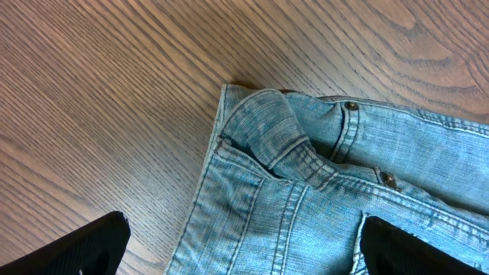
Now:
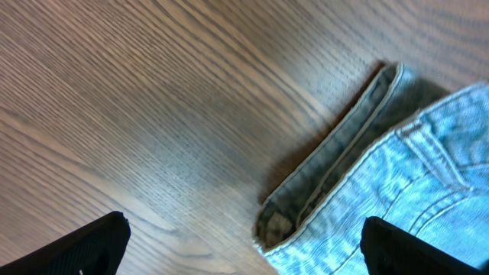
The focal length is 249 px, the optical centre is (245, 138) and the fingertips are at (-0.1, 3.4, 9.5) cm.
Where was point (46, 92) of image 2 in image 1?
[45, 121]
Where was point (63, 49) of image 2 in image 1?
[68, 83]
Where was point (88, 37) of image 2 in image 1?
[93, 73]
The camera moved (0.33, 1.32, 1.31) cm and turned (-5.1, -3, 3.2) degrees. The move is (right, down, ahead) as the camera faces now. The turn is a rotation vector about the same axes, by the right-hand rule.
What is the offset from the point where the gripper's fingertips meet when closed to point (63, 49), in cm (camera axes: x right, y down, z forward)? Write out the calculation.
Same point in image 1: (68, 83)
Lens distortion: small
With the camera's turn undone = (68, 83) rotated by (5.1, 3, -3.2) degrees = (80, 71)
Parallax in y = 71 - 49 = 22 px
Pixels from centre = 71 - 138 = -67 px
Depth = (focal length * move down - pixels from centre * move ahead) / parallax = (249 * 1.32 - (-67) * 1.31) / 22 = (328.68 - (-87.77)) / 22 = 416.45 / 22 = 18.9 cm
Right of the camera ≈ -14.0 cm
Down from the camera ≈ -6.9 cm
From the fingertips = (right, down, depth) - fingertips = (-14.0, -6.9, 18.9) - (-0.1, 3.4, 9.5) = (-13.9, -10.3, 9.4) cm
Between the fingers? no
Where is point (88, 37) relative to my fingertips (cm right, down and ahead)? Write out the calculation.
Same point in image 1: (93, 73)
Lens distortion: small, but there's too little parallax to triangulate reliably
Depth ≈ 18.0 cm
Right of the camera ≈ -11.5 cm
Down from the camera ≈ -7.4 cm
From the fingertips = (right, down, depth) - fingertips = (-11.5, -7.4, 18.0) - (-0.1, 3.4, 9.5) = (-11.4, -10.8, 8.5) cm
Between the fingers? no
